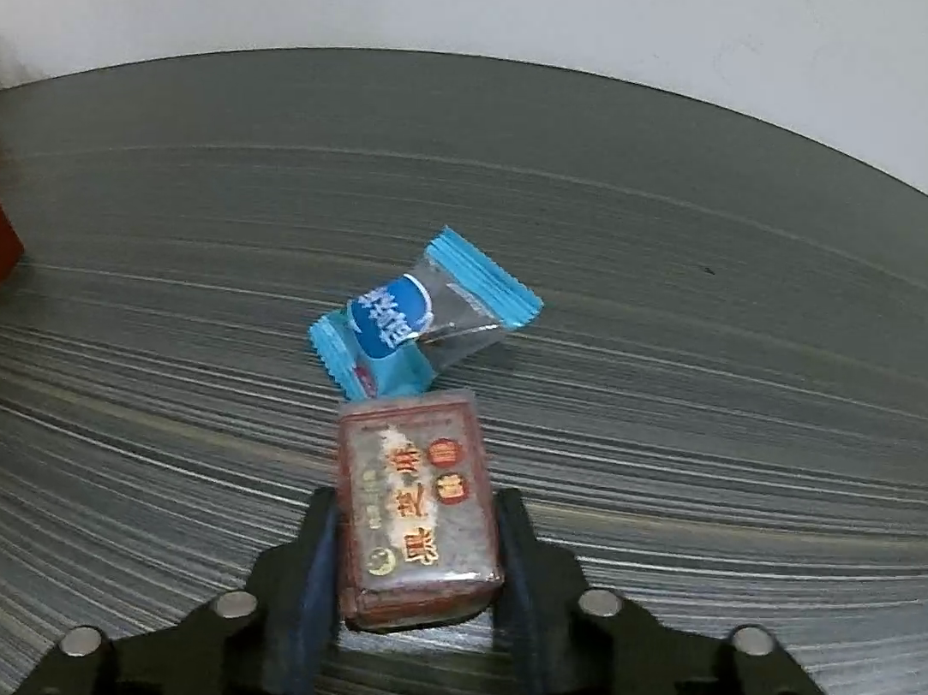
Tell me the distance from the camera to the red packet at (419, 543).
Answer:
10 cm
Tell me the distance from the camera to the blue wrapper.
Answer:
14 cm
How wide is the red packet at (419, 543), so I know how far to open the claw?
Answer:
3 cm
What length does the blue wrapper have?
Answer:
6 cm
